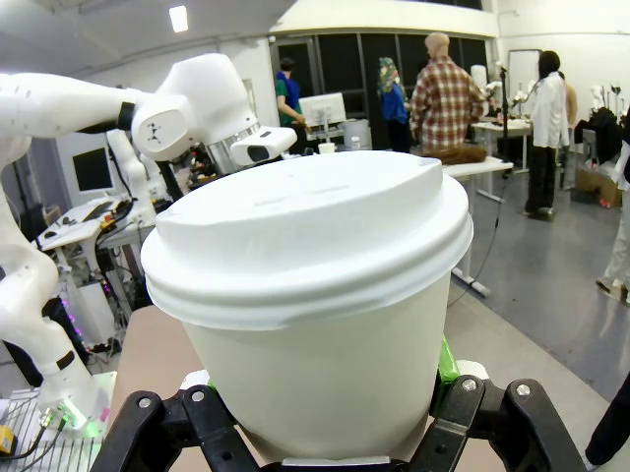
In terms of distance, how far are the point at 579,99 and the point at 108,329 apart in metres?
7.128

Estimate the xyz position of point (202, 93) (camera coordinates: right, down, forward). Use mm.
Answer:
(-150, -200, 434)

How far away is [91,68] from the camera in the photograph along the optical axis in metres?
4.738

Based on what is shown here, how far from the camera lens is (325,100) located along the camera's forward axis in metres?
4.827

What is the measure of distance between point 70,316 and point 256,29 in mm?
5087

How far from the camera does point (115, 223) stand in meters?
2.096

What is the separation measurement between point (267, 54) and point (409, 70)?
9.225ft

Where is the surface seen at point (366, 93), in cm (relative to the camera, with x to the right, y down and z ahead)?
(98.4, -285.9, 639.6)

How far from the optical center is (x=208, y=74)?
432 mm

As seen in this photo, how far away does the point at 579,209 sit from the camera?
333.4 cm

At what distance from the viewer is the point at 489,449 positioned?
39.6cm

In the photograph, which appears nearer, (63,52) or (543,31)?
(63,52)

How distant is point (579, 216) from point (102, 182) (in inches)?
184.56

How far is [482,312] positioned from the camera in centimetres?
200.5

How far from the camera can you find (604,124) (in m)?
3.038

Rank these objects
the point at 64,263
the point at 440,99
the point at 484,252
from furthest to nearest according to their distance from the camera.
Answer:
the point at 484,252 > the point at 440,99 > the point at 64,263

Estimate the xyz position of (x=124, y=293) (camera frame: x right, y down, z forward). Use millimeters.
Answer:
(-1247, 324, 2117)

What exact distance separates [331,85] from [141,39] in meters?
3.464

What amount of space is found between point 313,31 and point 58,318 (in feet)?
19.803

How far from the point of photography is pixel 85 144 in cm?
501.5

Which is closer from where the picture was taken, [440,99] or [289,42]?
[440,99]

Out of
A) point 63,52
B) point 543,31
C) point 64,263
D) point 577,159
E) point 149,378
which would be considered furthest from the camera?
point 543,31

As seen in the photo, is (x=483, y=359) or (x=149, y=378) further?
(x=483, y=359)
